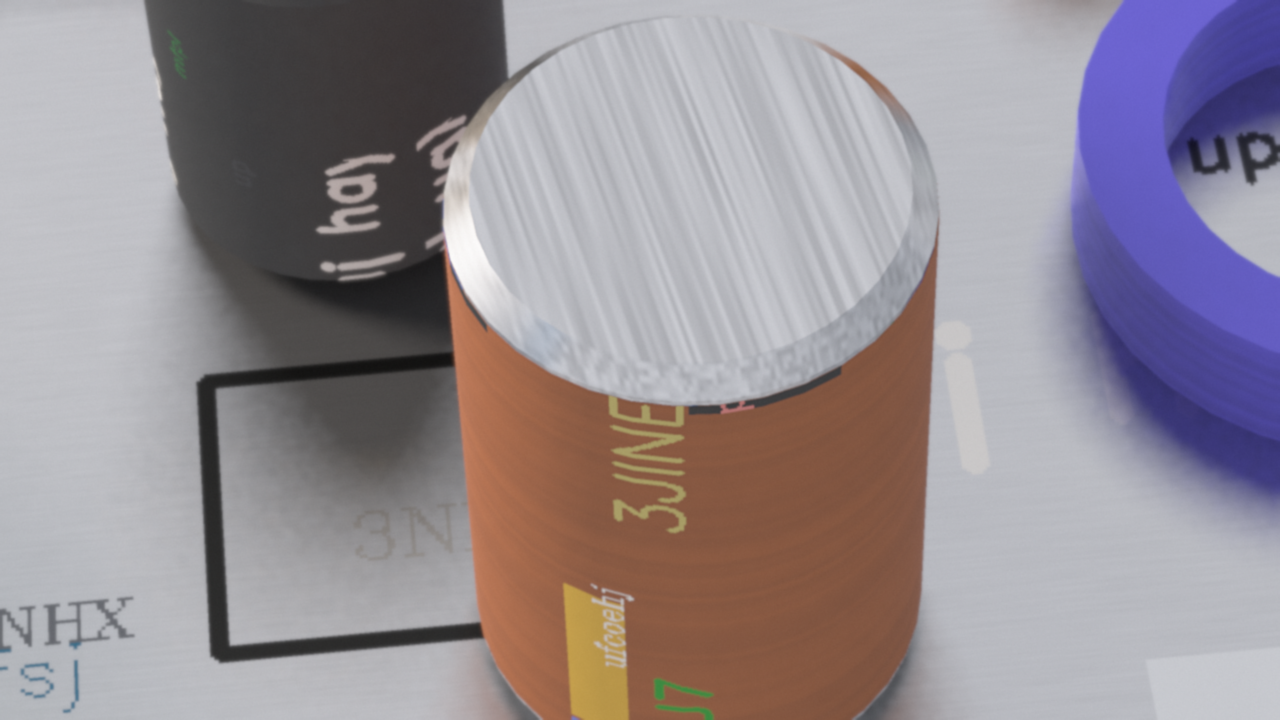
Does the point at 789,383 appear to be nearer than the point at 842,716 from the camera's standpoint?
Yes

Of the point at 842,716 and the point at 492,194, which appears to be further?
the point at 842,716

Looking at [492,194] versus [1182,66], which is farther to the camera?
[1182,66]

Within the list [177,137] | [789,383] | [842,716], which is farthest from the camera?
[177,137]

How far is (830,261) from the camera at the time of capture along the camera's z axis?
2.224ft

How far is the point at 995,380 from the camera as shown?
31.54 inches

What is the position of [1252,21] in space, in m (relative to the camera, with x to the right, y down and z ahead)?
(0.110, -0.061, 0.828)

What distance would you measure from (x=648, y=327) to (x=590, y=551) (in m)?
0.049

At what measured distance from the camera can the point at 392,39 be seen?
0.763 meters

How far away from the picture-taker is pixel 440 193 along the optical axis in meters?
0.801

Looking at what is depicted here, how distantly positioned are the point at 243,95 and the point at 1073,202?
0.493 ft

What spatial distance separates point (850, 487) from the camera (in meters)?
0.700

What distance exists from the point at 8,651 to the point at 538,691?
92 millimetres

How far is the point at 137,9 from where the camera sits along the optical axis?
2.810 feet

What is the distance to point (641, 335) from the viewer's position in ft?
2.200

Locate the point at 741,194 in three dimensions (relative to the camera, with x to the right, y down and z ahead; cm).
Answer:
(1.5, -2.5, 68.6)

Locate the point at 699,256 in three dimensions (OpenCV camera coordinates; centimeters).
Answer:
(0.9, -1.5, 67.9)

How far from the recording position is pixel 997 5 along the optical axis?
2.796 feet

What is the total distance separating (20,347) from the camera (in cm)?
81.0

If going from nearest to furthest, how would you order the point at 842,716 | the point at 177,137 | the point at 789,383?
the point at 789,383 < the point at 842,716 < the point at 177,137

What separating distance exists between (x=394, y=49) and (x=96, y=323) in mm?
85

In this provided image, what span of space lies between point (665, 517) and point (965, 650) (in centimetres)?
9.4

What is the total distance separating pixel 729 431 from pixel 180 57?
0.491ft
